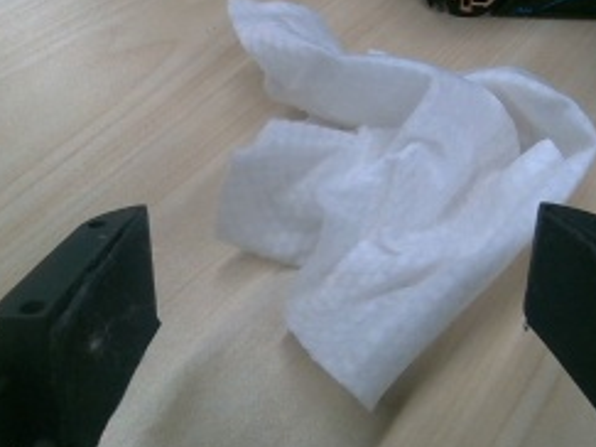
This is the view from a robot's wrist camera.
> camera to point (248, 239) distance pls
13.8 centimeters.
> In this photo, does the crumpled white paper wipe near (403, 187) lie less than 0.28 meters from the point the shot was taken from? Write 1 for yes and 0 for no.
1
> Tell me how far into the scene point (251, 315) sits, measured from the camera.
13.4 centimeters.
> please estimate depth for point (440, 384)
12.8 centimeters.
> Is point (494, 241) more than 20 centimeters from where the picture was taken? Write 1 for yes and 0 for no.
0
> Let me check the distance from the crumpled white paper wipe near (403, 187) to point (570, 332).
4.5 centimeters.
